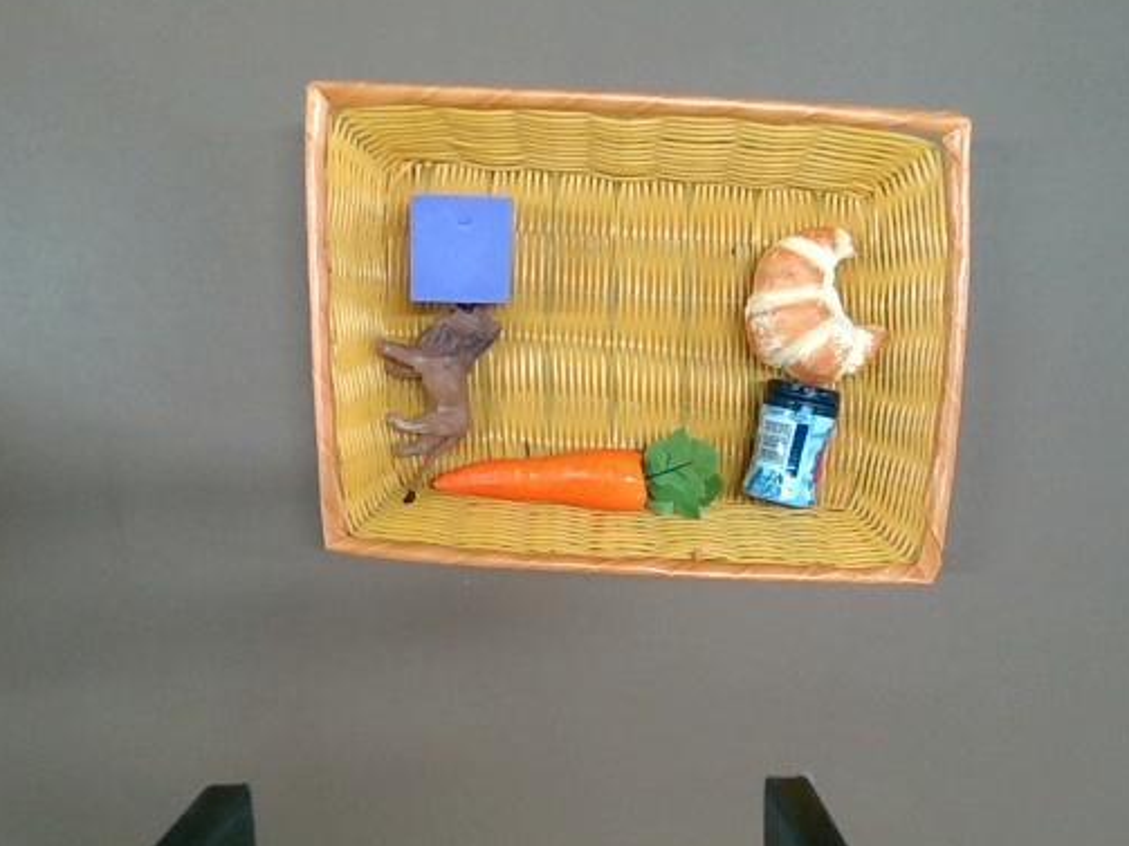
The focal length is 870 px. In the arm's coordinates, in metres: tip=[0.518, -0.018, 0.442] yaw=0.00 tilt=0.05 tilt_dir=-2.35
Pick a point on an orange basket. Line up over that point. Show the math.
Orange basket: at (631, 106)
Going straight down, the gripper lands at: (568, 476)
Error right in the image ≈ 0.039 m
Error up in the image ≈ 0.217 m
Image right, in the arm's axes = (cos(yaw), sin(yaw)) = (cos(0.00), sin(0.00)) = (1.000, 0.000)
Image up, in the arm's axes = (-sin(yaw), cos(yaw)) = (0.000, 1.000)
Move = error right × image right + error up × image up = 0.039 × (1.000, 0.000) + 0.217 × (0.000, 1.000) = (0.039, 0.217) m
New position = tip + move = (0.518, -0.018) + (0.039, 0.217) = (0.557, 0.199) m
Distance to move = √(0.039² + 0.217²) = 0.220 m
Lined up already (within 0.02 m)? 0.220 ≥ 0.02, so no
